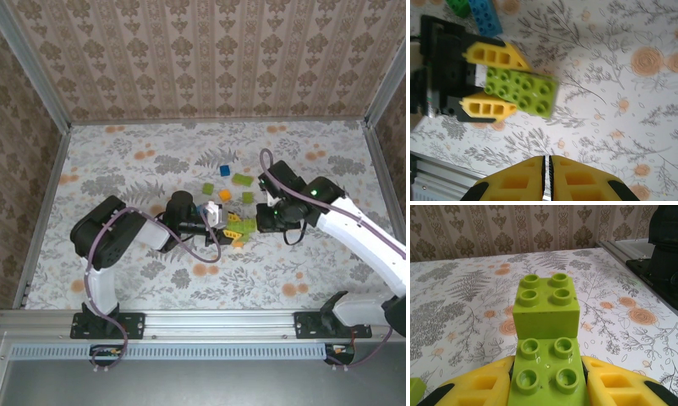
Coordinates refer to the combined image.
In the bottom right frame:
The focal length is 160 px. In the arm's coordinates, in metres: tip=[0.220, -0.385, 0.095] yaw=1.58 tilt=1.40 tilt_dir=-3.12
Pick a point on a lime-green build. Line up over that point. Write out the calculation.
Lime-green build: pixel (547, 331)
Going straight down, the gripper lands at: (548, 365)
Error right in the image ≈ 0.001 m
Error up in the image ≈ 0.003 m
Image right, in the arm's axes = (cos(yaw), sin(yaw)) = (cos(1.58), sin(1.58)) = (-0.009, 1.000)
Image up, in the arm's axes = (-sin(yaw), cos(yaw)) = (-1.000, -0.009)
Move = error right × image right + error up × image up = 0.001 × (-0.009, 1.000) + 0.003 × (-1.000, -0.009) = (-0.003, 0.001) m
New position = tip + move = (0.220, -0.385) + (-0.003, 0.001) = (0.217, -0.384) m
Distance to move = √((-0.003)² + 0.001²) = 0.003 m
Lined up before the move (within 0.02 m)? 0.003 < 0.02, so yes
